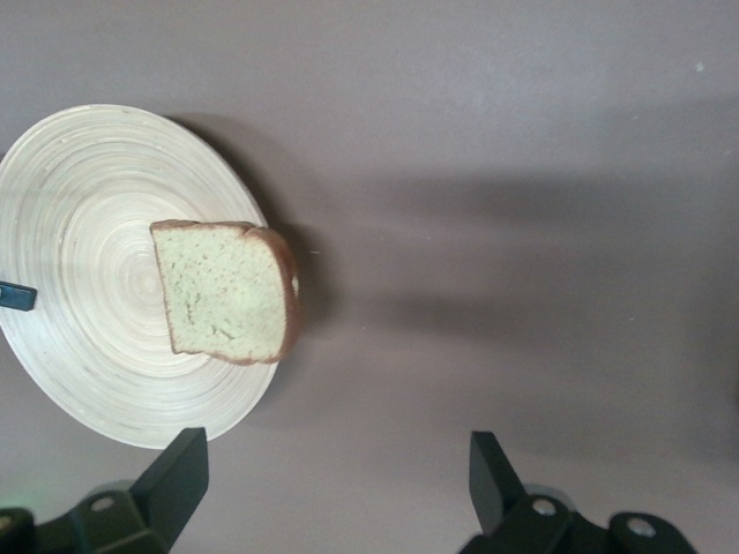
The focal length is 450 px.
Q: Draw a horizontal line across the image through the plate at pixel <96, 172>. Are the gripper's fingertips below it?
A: yes
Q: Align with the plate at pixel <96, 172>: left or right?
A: left
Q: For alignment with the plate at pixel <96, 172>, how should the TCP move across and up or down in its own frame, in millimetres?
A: left: 232 millimetres and up: 127 millimetres
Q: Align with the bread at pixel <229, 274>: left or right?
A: left
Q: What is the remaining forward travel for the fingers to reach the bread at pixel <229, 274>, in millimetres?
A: 199 millimetres
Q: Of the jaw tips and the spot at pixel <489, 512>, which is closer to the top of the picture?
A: the jaw tips
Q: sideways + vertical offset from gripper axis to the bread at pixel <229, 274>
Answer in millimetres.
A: left: 101 millimetres and up: 41 millimetres
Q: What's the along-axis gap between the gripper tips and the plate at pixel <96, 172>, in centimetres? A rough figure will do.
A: 25 centimetres
